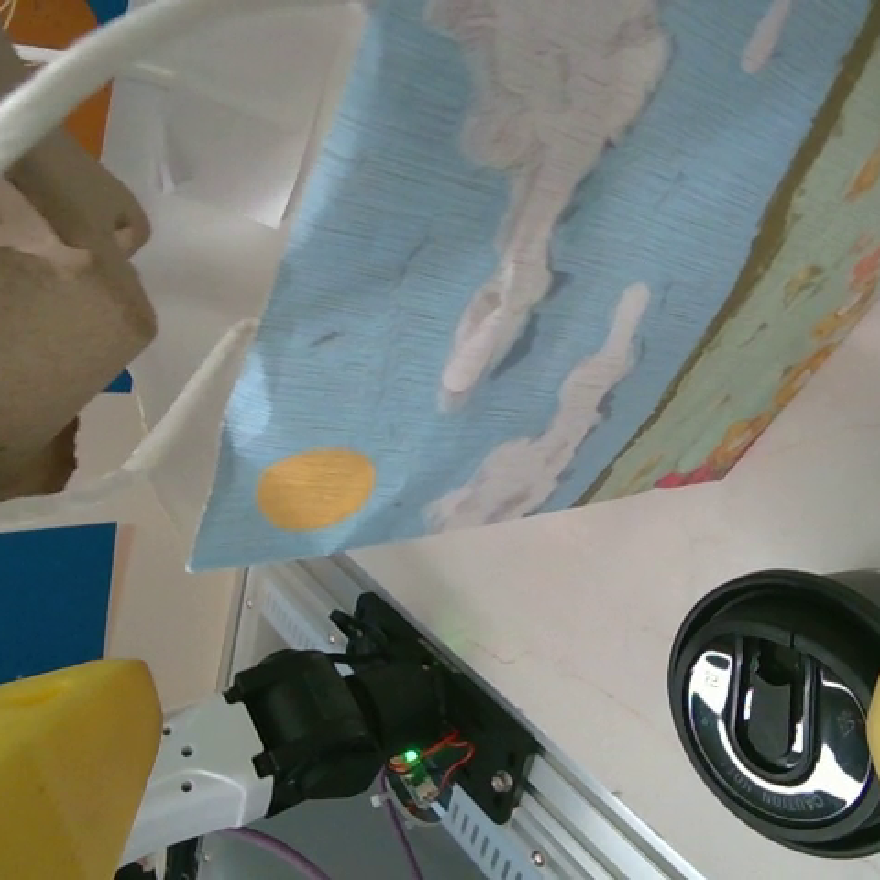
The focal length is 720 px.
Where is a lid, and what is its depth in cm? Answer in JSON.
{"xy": [774, 668], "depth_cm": 22.3}
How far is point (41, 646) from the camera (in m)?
0.640
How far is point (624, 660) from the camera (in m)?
0.413
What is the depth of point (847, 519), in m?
0.324
